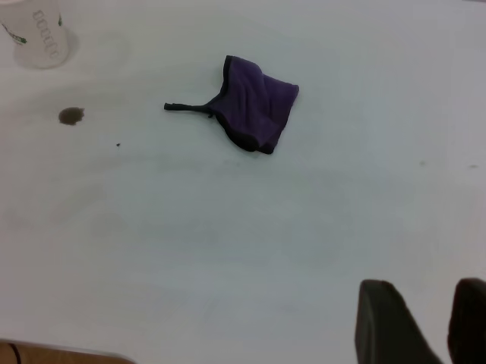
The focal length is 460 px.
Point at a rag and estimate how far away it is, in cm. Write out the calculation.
Location: (254, 106)
Opposite edges: (220, 125), (252, 62)
Size in the image = sqrt((252 - 220)^2 + (125 - 62)^2) = 71 px
Actual size ≈ 10.0 cm
Distance = focal length * actual size / size in the image = 460 * 10.0 / 71 = 64.8 cm
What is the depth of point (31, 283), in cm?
49.5
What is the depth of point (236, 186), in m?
0.556
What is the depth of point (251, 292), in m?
0.487
